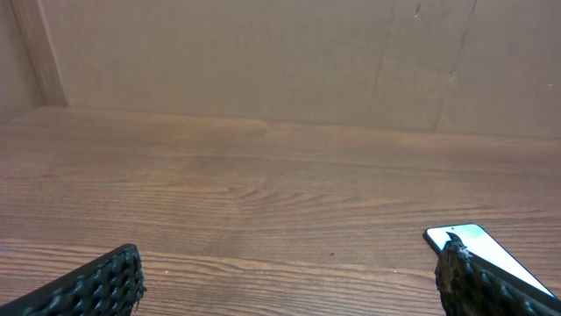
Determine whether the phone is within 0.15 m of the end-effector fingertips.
No.
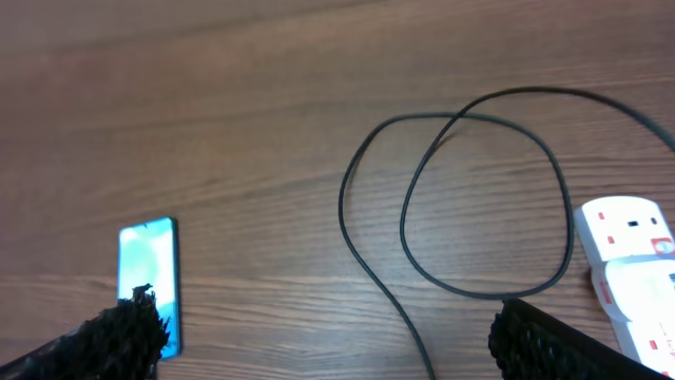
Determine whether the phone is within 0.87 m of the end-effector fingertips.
Yes.
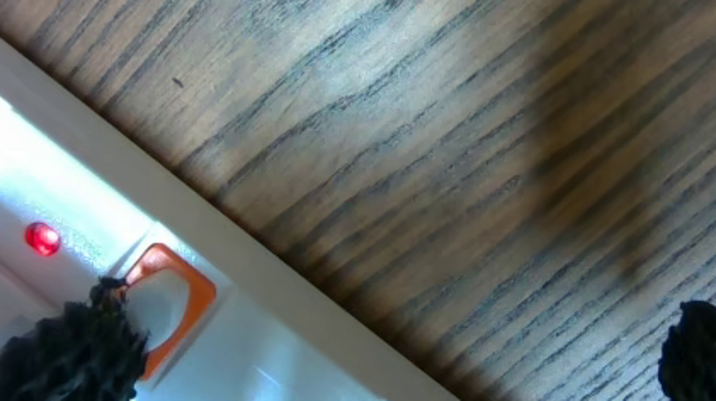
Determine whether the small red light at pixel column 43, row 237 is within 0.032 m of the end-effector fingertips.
No.
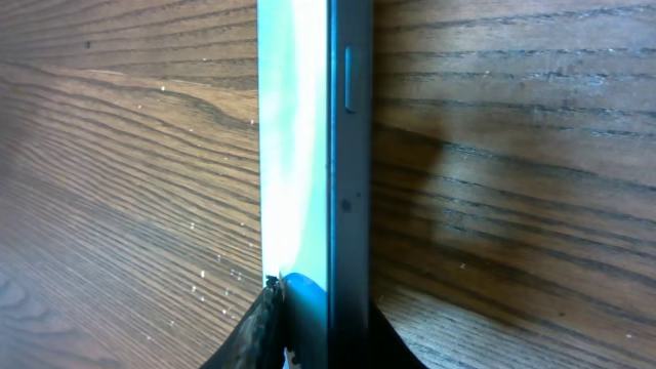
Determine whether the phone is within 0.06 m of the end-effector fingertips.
Yes.
